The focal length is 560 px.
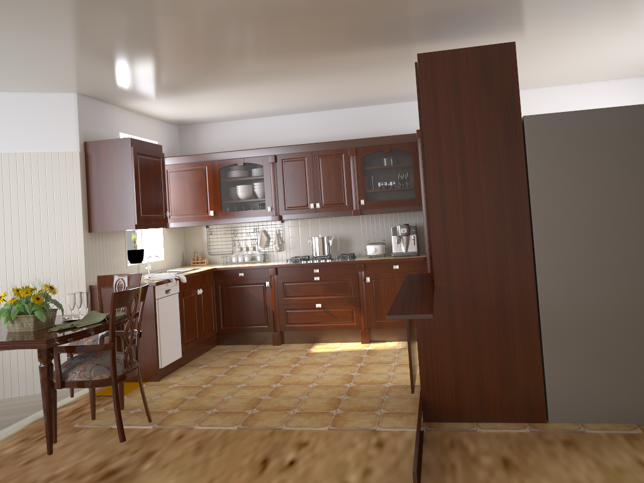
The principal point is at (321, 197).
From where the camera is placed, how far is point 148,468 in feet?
9.54

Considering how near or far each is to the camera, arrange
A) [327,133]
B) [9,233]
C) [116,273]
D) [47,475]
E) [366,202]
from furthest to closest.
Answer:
[327,133] → [366,202] → [116,273] → [9,233] → [47,475]

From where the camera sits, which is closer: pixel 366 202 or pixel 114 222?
pixel 114 222

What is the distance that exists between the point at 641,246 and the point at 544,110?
2.96 m

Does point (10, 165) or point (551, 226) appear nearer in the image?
point (551, 226)

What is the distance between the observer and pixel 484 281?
323 cm

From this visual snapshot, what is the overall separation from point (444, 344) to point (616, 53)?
9.82ft

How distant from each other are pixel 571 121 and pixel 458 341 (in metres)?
1.42

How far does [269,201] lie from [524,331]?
3.23 metres

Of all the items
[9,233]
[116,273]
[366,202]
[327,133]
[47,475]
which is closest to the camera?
[47,475]

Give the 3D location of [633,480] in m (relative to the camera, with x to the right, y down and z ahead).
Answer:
(1.38, 1.25, 2.45)

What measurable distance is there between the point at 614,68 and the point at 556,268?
2.87m

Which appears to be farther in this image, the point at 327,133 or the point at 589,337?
the point at 327,133

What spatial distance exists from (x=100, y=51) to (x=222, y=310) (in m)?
3.02

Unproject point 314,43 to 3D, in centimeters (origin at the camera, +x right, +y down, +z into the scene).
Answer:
(-5, -106, 383)

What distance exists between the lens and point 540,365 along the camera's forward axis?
3.15 meters

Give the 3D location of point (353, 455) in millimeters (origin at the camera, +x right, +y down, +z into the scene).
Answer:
(163, 1350, 2902)

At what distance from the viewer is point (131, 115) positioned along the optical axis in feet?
18.2

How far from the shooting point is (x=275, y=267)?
5623mm

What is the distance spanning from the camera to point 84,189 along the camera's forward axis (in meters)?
4.72

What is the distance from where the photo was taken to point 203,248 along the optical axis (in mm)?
6446

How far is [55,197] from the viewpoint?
4.60 m

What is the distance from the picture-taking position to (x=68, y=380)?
2.80 metres
